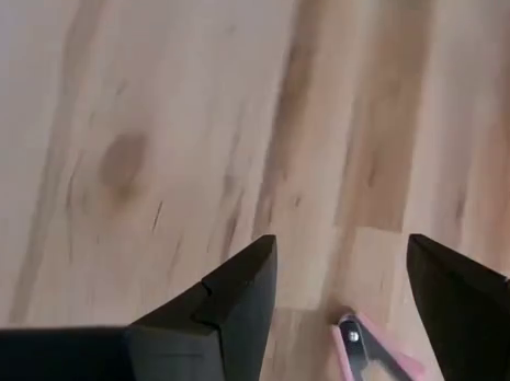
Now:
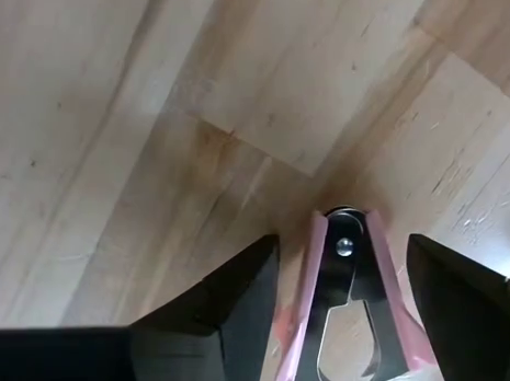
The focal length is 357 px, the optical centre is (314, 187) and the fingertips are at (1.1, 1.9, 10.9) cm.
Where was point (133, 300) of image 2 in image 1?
out of view
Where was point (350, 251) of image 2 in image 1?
[357, 337]
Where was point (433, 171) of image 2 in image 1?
[374, 283]
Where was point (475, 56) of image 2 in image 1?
[369, 222]
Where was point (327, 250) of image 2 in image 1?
[345, 341]
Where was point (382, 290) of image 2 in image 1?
[383, 350]
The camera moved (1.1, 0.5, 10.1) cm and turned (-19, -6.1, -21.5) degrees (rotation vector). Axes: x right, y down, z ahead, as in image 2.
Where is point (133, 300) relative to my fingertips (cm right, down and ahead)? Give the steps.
In image 1: out of view, so can't triangulate
Depth by eye ≈ 10.6 cm
Right of the camera = (x - centre x) × depth / focal length = (133 - 314) × 10.6 / 357 = -5.4 cm
Down from the camera = (y - centre y) × depth / focal length = (300 - 187) × 10.6 / 357 = 3.4 cm
From the fingertips = (right, down, depth) - fingertips = (-5.4, 3.4, 10.6) - (1.1, 1.9, 10.9) = (-6.5, 1.5, -0.3) cm
Is that point where the fingertips would close? no
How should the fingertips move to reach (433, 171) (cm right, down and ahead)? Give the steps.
In image 1: (374, 283)
Lens distortion: small
With the camera's turn undone = (374, 283) rotated by (19, 6.1, 21.5) degrees = (393, 187)
Shift in x = 393 - 433 = -40 px
Pixels from centre = 393 - 314 = 79 px
Depth = (focal length × move right - pixels from centre × move ahead) / shift = (357 × 1.1 - 79 × 10.1) / (-40) = (392.7 - 797.9) / (-40) = -405.2 / (-40) = 10.1 cm
Right of the camera = (x - centre x) × depth / focal length = (433 - 314) × 10.1 / 357 = 3.4 cm
Down from the camera = (y - centre y) × depth / focal length = (171 - 187) × 10.1 / 357 = -0.5 cm
From the fingertips = (right, down, depth) - fingertips = (3.4, -0.5, 10.1) - (1.1, 1.9, 10.9) = (2.3, -2.4, -0.8) cm
Is that point where the fingertips would close? no
